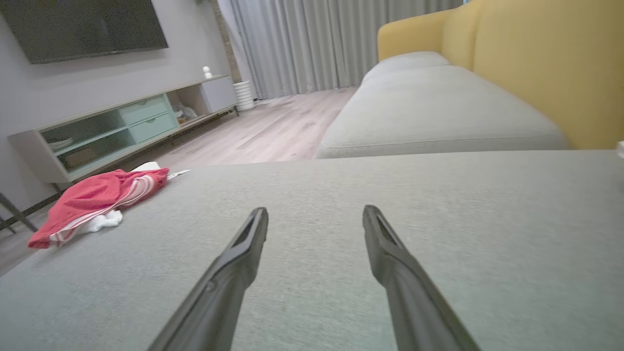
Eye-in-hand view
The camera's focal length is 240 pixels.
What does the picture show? A gripper's two dark fingers point over a grey surface in a living room, with a red and white cloth on the left, a grey and yellow sofa, a TV on the wall above a low cabinet, and grey curtains.
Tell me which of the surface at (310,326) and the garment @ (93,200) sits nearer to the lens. The surface at (310,326).
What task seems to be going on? It isn't clear, but the gripper may be about to pick up or tidy the crumpled red and white cloth.
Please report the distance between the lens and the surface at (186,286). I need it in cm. About 23.5 centimetres.
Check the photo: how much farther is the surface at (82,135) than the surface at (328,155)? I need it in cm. About 117.1 centimetres.
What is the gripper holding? The gripper isn't holding anything; its fingers are open and empty.
